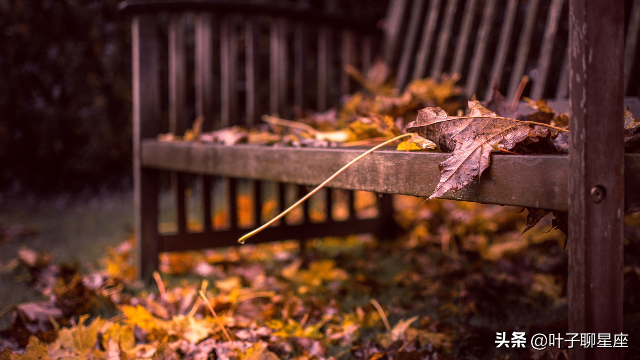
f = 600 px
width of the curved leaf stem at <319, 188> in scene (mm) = 3
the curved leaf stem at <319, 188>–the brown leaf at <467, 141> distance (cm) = 17.4
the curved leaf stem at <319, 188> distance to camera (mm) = 683
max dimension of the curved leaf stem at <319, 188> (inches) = 8.6
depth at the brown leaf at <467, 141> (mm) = 619
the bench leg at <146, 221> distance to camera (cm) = 123.5
